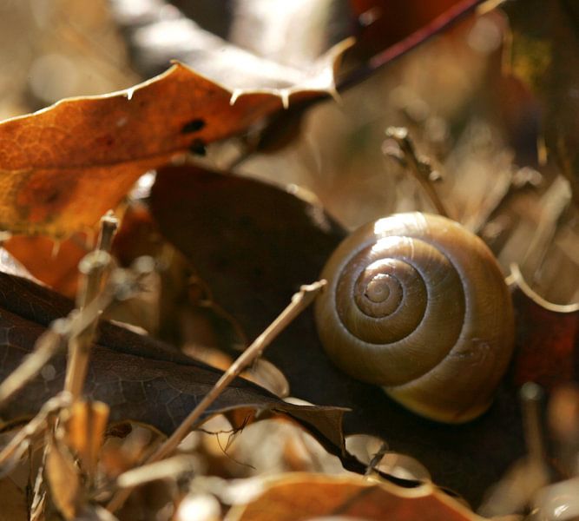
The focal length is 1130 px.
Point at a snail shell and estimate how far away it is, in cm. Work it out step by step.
Location: (419, 313)
Edges: (352, 234), (490, 402)
Apparent span = sqrt((490 - 352)^2 + (402 - 234)^2) = 217 px
Physical span ≈ 2.1 cm
Depth = focal length * physical span / apparent span = 1130 * 2.1 / 217 = 10.9 cm
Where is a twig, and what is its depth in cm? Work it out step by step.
Location: (228, 378)
Edges: (108, 510), (320, 280)
Apparent span = sqrt((320 - 108)^2 + (510 - 280)^2) = 313 px
Physical span ≈ 2.6 cm
Depth = focal length * physical span / apparent span = 1130 * 2.6 / 313 = 9.4 cm
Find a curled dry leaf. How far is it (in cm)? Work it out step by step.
Location: (270, 271)
Edges: (163, 169), (489, 484)
Apparent span = sqrt((489 - 163)^2 + (484 - 169)^2) = 453 px
Physical span ≈ 4.7 cm
Depth = focal length * physical span / apparent span = 1130 * 4.7 / 453 = 11.7 cm
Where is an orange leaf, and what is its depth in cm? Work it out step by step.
Location: (349, 501)
Edges: (233, 508), (481, 518)
Apparent span = sqrt((481 - 233)^2 + (518 - 508)^2) = 248 px
Physical span ≈ 1.8 cm
Depth = focal length * physical span / apparent span = 1130 * 1.8 / 248 = 8.2 cm
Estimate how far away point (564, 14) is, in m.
0.12
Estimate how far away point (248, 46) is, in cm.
13.4
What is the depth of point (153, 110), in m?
0.11
